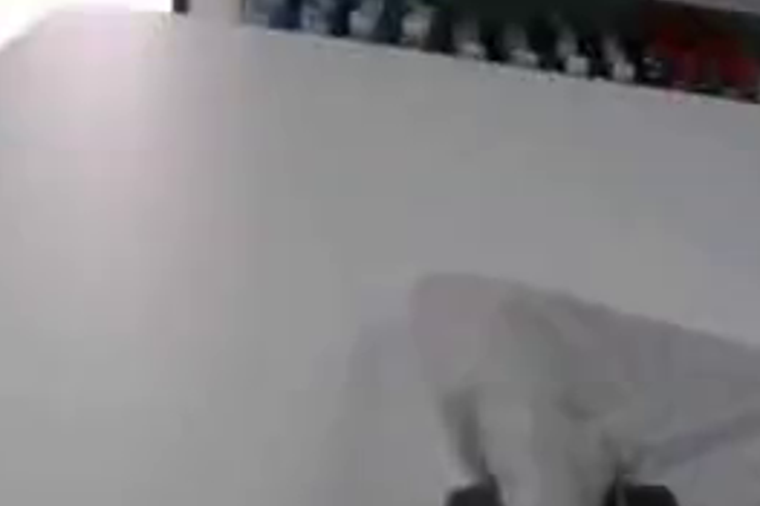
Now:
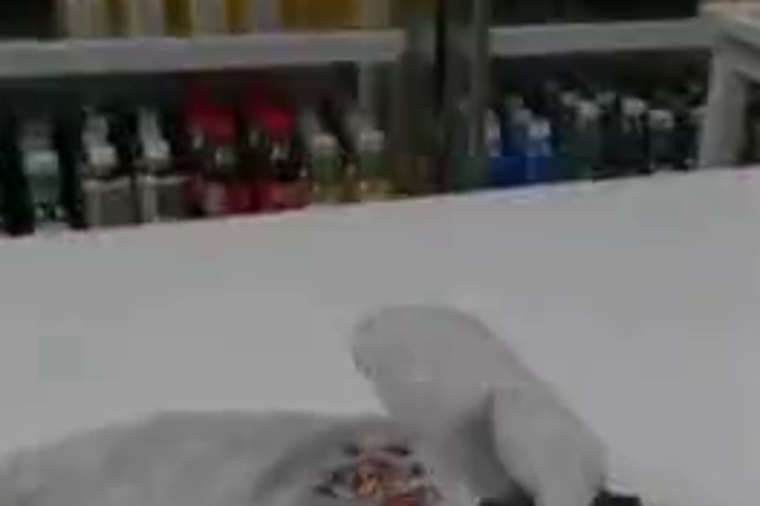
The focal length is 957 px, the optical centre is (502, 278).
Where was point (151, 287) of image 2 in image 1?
out of view
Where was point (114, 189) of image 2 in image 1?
hidden
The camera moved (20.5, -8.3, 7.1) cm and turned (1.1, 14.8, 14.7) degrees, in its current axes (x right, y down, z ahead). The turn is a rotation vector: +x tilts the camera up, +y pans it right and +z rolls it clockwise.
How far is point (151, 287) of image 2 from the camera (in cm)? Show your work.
In image 1: out of view, so can't triangulate
Depth by eye: about 46.1 cm
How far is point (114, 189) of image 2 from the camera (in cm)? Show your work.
In image 1: hidden, so can't triangulate
Depth by eye: about 122.2 cm
